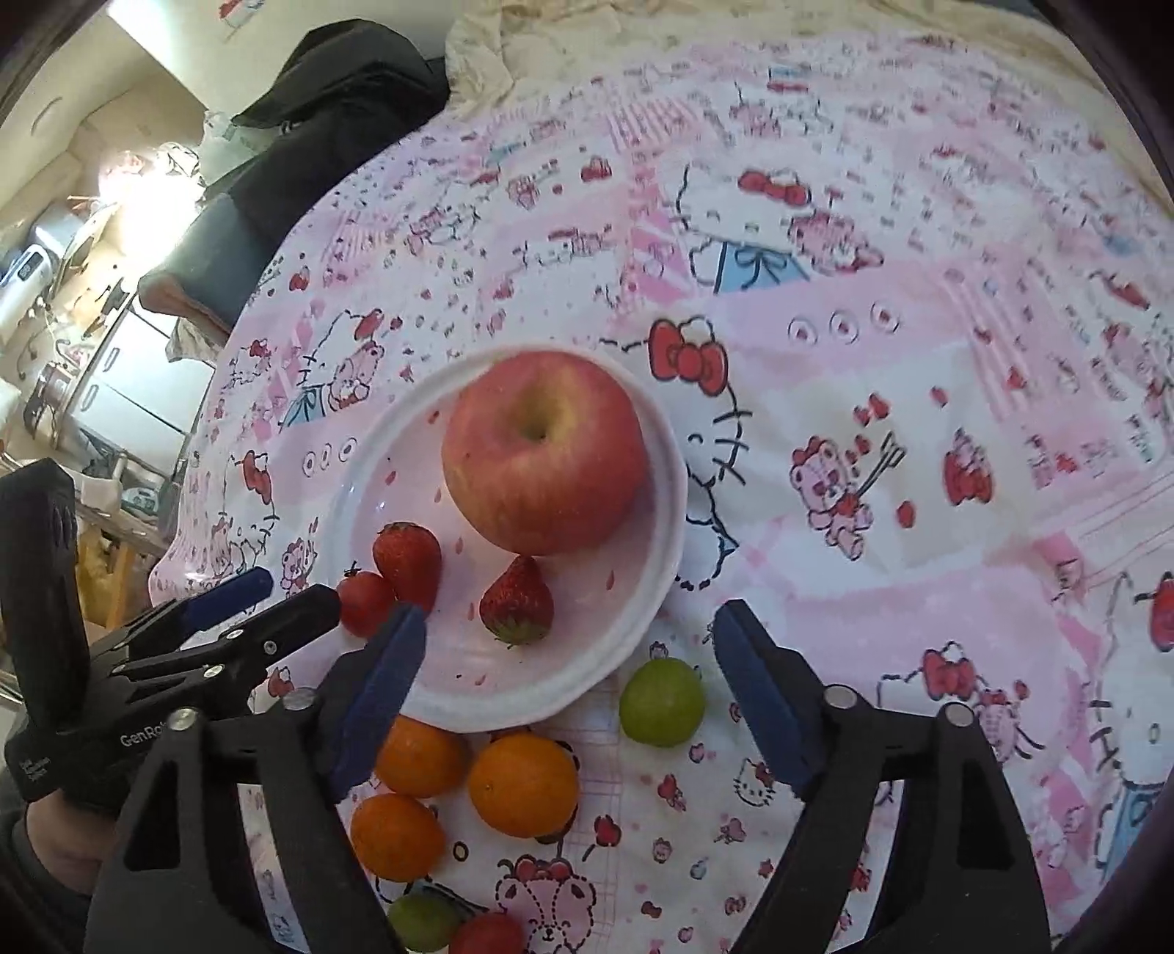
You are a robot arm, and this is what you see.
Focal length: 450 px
Of the apple at (543, 452) and the green fruit at (660, 700), the narrower object in reality is the green fruit.
The way the apple at (543, 452) must go, vertically in the frame, to land at the cherry tomato at (364, 601) is down.
direction to move the green fruit at (660, 700) to reach the cherry tomato at (364, 601), left or right: left
The cherry tomato at (364, 601) lies, in relation to the apple at (543, 452), on the left side of it in the image.
The apple at (543, 452) is the target; the vertical direction the green fruit at (660, 700) needs to travel in the image is up.
